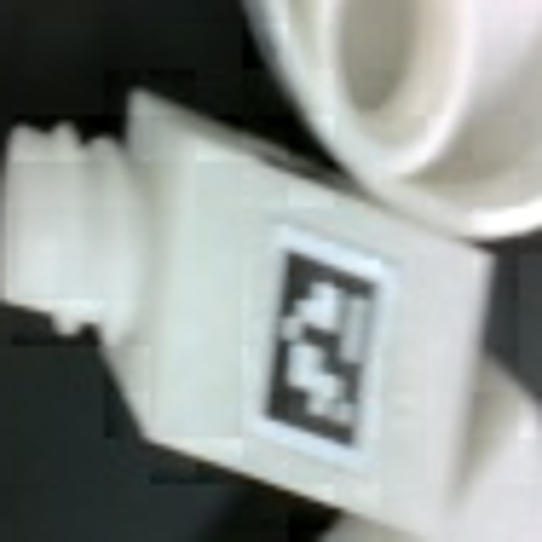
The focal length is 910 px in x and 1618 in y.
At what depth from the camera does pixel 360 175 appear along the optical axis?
0.185m

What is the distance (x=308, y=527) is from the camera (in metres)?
0.223

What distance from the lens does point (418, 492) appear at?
19.0cm

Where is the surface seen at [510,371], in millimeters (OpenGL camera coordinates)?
(59, -14, -229)

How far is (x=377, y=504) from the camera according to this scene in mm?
188

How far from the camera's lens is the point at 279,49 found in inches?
7.15

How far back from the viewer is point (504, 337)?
0.747ft

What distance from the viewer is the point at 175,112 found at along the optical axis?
20.1 centimetres

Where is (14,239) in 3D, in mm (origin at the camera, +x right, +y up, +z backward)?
(-50, 3, -174)

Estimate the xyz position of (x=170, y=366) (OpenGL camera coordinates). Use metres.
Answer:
(-0.020, -0.011, -0.178)

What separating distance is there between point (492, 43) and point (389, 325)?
4.8 centimetres

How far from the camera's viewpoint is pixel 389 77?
206 mm

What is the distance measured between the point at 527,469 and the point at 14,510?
0.378 feet

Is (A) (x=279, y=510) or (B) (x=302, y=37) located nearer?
(B) (x=302, y=37)

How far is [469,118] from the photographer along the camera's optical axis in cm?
20.6

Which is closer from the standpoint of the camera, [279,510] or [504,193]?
[504,193]

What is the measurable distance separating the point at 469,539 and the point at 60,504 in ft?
0.305

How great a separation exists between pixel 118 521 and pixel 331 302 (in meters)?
0.065

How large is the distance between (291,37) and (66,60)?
0.054 metres

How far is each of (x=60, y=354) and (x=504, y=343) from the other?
0.107 metres
